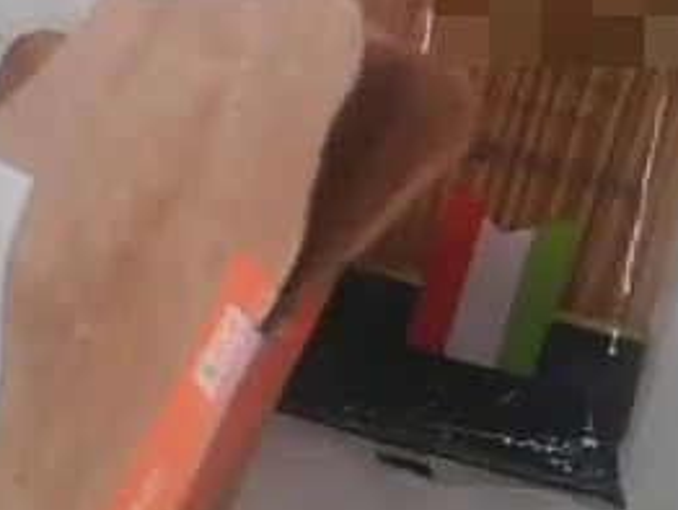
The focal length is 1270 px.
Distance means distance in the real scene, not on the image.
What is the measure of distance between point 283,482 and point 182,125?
0.17 metres

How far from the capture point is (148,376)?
0.14 metres

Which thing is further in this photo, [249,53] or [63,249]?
[63,249]

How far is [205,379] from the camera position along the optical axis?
4.87 inches

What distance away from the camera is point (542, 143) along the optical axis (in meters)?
0.29

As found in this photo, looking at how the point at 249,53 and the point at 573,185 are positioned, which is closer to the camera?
the point at 249,53

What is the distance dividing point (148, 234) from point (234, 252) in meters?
0.02

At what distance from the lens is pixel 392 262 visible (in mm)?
284

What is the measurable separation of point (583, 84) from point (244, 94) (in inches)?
6.44

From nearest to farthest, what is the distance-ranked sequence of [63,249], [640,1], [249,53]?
[249,53], [63,249], [640,1]

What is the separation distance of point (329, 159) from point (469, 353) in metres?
0.17

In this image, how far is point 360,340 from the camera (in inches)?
11.19

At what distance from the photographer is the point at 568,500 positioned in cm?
31.6

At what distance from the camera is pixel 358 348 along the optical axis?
284 mm

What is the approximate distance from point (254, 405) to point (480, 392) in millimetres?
173

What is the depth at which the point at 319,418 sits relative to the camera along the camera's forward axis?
0.941ft

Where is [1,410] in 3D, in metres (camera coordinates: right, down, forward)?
(-0.046, 0.021, 0.169)

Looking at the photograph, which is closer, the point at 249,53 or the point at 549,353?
the point at 249,53

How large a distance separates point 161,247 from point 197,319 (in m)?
0.02

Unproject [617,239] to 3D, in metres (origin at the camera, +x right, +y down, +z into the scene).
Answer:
(0.061, -0.003, 0.296)

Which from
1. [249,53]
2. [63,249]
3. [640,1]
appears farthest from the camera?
[640,1]

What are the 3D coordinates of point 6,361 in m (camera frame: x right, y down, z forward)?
(-0.045, 0.015, 0.170)

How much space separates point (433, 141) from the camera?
0.402 feet
